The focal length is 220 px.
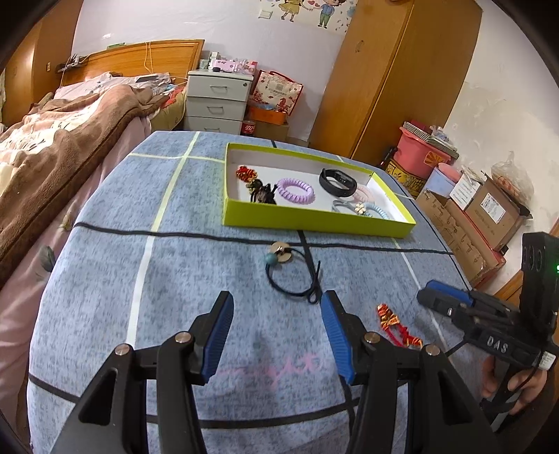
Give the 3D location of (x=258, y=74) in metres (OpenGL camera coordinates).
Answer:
(-0.133, 1.217, -1.233)

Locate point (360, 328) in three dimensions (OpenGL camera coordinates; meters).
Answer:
(0.037, -0.039, -0.083)

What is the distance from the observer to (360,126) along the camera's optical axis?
97.7 centimetres

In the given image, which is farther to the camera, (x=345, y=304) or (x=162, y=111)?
(x=162, y=111)

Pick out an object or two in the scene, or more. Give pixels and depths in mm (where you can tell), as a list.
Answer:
- black wristband (337, 182)
- red knot ornament (245, 173): 280 mm
- purple coil tie (295, 189)
- brown blanket (52, 147)
- wooden wardrobe (395, 77): 730 mm
- lime-green tray (314, 224): 237 mm

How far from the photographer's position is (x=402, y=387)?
5.26 inches

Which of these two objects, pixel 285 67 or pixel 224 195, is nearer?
pixel 224 195

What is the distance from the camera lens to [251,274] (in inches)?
7.31

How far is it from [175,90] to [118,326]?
1.477 metres

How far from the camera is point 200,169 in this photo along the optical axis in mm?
282

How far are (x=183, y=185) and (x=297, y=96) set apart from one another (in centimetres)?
153.7

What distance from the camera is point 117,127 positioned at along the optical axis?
457 mm

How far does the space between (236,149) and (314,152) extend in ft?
0.654

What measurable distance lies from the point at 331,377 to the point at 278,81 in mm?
1704

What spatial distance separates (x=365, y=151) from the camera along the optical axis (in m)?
1.063

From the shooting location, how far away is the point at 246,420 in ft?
0.329

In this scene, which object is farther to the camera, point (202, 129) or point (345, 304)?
point (202, 129)

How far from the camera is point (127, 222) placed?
0.598 feet
